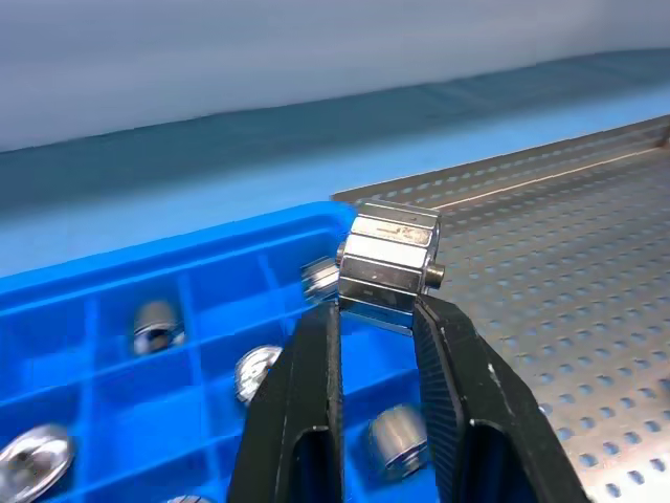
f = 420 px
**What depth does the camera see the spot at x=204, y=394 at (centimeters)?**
21.5 cm

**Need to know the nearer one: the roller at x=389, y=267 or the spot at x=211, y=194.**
The roller at x=389, y=267

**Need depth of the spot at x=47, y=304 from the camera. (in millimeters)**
229 mm

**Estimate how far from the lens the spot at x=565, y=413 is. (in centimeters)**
23.7 cm

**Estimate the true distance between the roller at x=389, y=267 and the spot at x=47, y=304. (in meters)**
0.215 m

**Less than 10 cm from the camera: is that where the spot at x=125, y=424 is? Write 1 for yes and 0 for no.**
0

